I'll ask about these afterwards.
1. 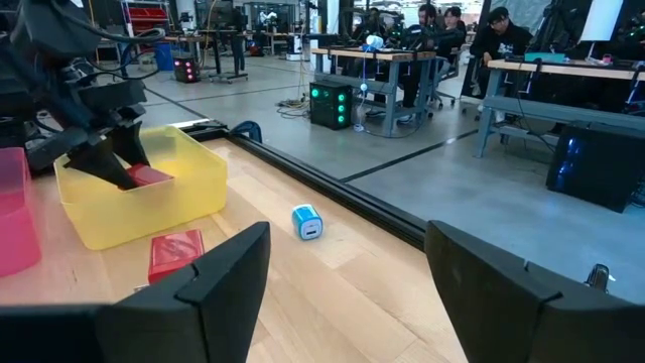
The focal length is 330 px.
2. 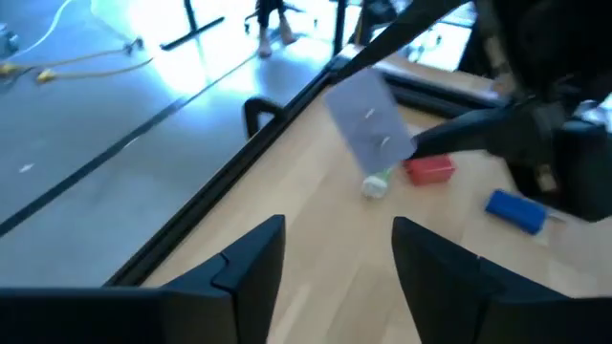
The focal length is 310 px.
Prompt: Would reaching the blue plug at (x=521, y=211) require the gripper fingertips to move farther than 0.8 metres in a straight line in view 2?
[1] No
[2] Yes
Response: 1

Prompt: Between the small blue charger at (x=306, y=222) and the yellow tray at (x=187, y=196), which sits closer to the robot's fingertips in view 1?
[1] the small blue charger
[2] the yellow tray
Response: 1

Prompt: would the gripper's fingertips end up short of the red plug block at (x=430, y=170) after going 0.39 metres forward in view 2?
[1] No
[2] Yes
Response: 1

